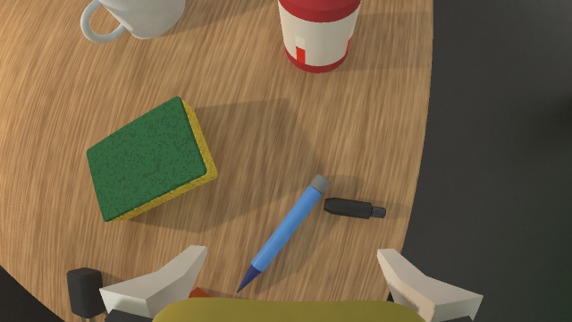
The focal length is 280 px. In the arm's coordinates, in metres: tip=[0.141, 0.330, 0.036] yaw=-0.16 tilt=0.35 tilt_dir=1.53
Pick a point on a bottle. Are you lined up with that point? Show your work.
Bottle: pixel (317, 32)
Spot straight below the gripper: (299, 227)
Gap right in the image ≈ 0.014 m
Gap up in the image ≈ 0.141 m
Image right, in the arm's axes = (cos(yaw), sin(yaw)) = (cos(-0.16), sin(-0.16)) = (0.987, -0.159)
Image up, in the arm's axes = (-sin(yaw), cos(yaw)) = (0.159, 0.987)
Move = gap right × image right + gap up × image up = 0.014 × (0.987, -0.159) + 0.141 × (0.159, 0.987) = (0.036, 0.137) m
Target = tip + move = (0.141, 0.330) + (0.036, 0.137) = (0.177, 0.467) m
Length of the move = √(0.036² + 0.137²) = 0.142 m
Lined up (within 0.02 m)? 0.142 ≥ 0.02, so no
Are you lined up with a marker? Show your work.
Marker: pixel (286, 229)
Spot straight below the gripper: (299, 227)
Gap right in the image ≈ -0.010 m
Gap up in the image ≈ -0.001 m
Image right, in the arm's axes = (cos(yaw), sin(yaw)) = (cos(-0.16), sin(-0.16)) = (0.987, -0.159)
Image up, in the arm's axes = (-sin(yaw), cos(yaw)) = (0.159, 0.987)
Move = gap right × image right + gap up × image up = -0.010 × (0.987, -0.159) + (-0.001) × (0.159, 0.987) = (-0.010, 0.001) m
Target = tip + move = (0.141, 0.330) + (-0.010, 0.001) = (0.131, 0.331) m
Length of the move = √((-0.010)² + 0.001²) = 0.010 m
Lined up (within 0.02 m)? 0.010 < 0.02, so yes
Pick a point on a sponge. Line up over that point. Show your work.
Sponge: pixel (150, 161)
Spot straight below the gripper: (299, 227)
Gap right in the image ≈ -0.124 m
Gap up in the image ≈ 0.051 m
Image right, in the arm's axes = (cos(yaw), sin(yaw)) = (cos(-0.16), sin(-0.16)) = (0.987, -0.159)
Image up, in the arm's axes = (-sin(yaw), cos(yaw)) = (0.159, 0.987)
Move = gap right × image right + gap up × image up = -0.124 × (0.987, -0.159) + 0.051 × (0.159, 0.987) = (-0.114, 0.070) m
Target = tip + move = (0.141, 0.330) + (-0.114, 0.070) = (0.027, 0.400) m
Length of the move = √((-0.114)² + 0.070²) = 0.134 m
Lined up before the move (within 0.02 m)? 0.134 ≥ 0.02, so no
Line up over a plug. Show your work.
Plug: pixel (353, 208)
Spot straight below the gripper: (299, 227)
Gap right in the image ≈ 0.045 m
Gap up in the image ≈ 0.016 m
Image right, in the arm's axes = (cos(yaw), sin(yaw)) = (cos(-0.16), sin(-0.16)) = (0.987, -0.159)
Image up, in the arm's axes = (-sin(yaw), cos(yaw)) = (0.159, 0.987)
Move = gap right × image right + gap up × image up = 0.045 × (0.987, -0.159) + 0.016 × (0.159, 0.987) = (0.047, 0.009) m
Target = tip + move = (0.141, 0.330) + (0.047, 0.009) = (0.188, 0.339) m
Length of the move = √(0.047² + 0.009²) = 0.048 m
Lined up before the move (within 0.02 m)? 0.048 ≥ 0.02, so no
